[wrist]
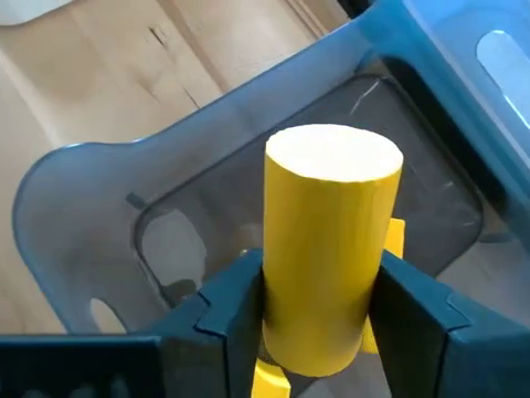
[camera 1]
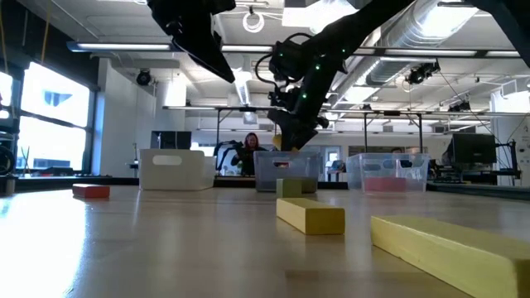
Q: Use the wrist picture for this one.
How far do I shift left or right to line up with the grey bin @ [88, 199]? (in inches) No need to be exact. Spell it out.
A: Three inches left
